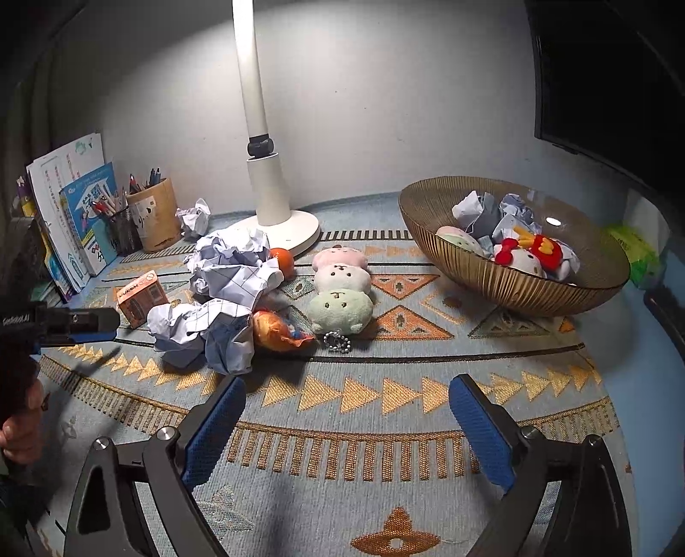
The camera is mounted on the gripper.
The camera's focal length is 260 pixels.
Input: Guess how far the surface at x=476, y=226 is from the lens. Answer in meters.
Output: 0.281 meters
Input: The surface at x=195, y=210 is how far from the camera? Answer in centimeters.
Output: 38.3 centimeters
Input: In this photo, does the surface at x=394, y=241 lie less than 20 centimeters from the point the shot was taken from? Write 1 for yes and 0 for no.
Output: 0
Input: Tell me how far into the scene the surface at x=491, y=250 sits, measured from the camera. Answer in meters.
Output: 0.269 meters
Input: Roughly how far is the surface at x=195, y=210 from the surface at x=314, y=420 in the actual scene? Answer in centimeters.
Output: 40.5 centimeters
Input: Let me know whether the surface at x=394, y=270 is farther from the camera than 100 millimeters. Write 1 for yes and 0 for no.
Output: 1
